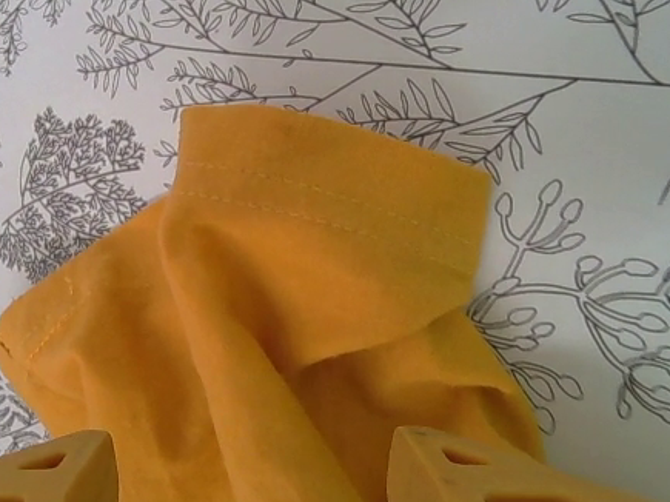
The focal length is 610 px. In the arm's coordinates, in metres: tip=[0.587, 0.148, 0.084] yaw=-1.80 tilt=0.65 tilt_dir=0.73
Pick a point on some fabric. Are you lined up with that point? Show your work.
Fabric: at (253, 333)
Going straight down, the gripper lands at: (371, 369)
Error right in the image: about -0.025 m
Error up in the image: about 0.009 m
Image right, in the arm's axes = (cos(yaw), sin(yaw)) = (cos(-1.80), sin(-1.80)) = (-0.227, -0.974)
Image up, in the arm's axes = (-sin(yaw), cos(yaw)) = (0.974, -0.227)
Move = error right * image right + error up * image up = -0.025 * (-0.227, -0.974) + 0.009 * (0.974, -0.227) = (0.014, 0.022) m
Goal = tip + move = (0.587, 0.148) + (0.014, 0.022) = (0.601, 0.170) m
Distance to move = sqrt(0.014^2 + 0.022^2) = 0.026 m
Lined up (within 0.02 m)? 0.026 >= 0.02, so no
